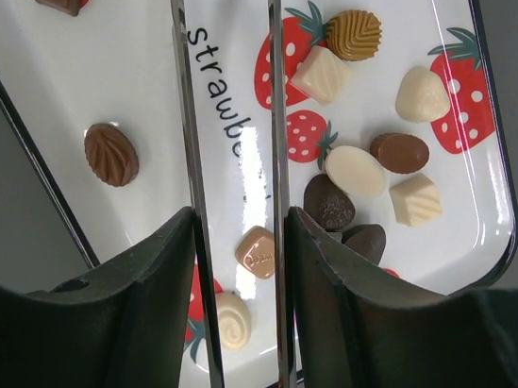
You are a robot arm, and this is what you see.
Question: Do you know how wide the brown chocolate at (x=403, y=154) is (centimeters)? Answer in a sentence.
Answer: My estimate is 2.4 centimeters.

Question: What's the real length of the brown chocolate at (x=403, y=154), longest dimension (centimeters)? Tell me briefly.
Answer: Roughly 3.5 centimeters at its longest.

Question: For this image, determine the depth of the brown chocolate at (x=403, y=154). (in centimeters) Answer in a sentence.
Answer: The brown chocolate at (x=403, y=154) sits about 22.2 centimeters away.

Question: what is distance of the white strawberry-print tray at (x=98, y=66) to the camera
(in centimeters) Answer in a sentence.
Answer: The camera is 19.3 centimeters from the white strawberry-print tray at (x=98, y=66).

